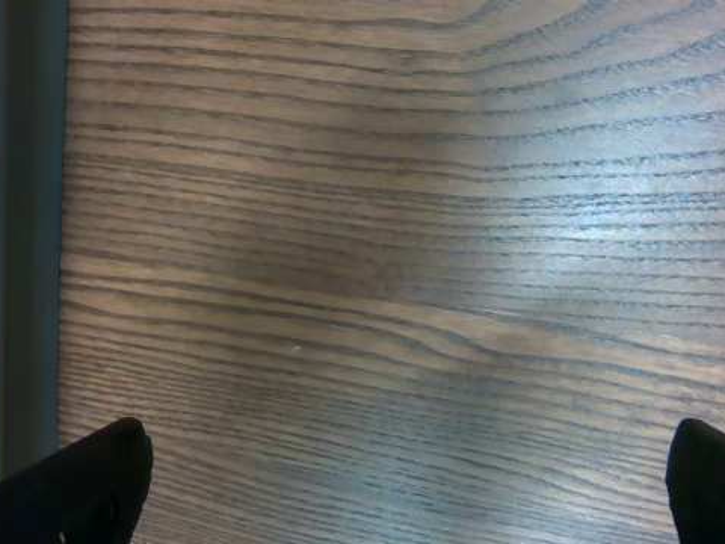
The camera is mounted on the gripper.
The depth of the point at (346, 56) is 17 centimetres.
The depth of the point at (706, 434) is 8 centimetres.
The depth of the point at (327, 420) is 19 centimetres.
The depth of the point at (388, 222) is 18 centimetres.
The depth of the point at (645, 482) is 17 centimetres.
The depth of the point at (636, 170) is 16 centimetres.
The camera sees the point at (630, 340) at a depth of 16 centimetres.
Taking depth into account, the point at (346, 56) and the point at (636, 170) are 11 centimetres apart.
